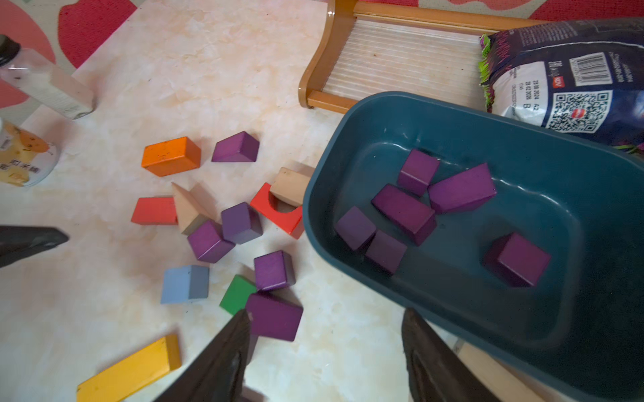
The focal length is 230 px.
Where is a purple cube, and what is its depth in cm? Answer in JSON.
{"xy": [515, 260], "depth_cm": 18.0}
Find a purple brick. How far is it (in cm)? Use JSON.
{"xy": [408, 212], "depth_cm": 21.7}
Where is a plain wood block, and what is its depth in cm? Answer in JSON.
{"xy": [291, 182], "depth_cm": 23.9}
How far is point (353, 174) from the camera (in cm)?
25.9
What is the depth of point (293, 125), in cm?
30.4
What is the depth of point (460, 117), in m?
0.203
